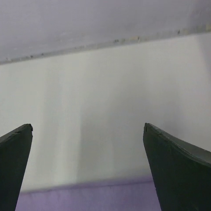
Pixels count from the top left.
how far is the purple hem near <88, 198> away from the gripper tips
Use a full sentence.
From the fingertips, the distance to the purple hem near <88, 198> comes to 77 millimeters.
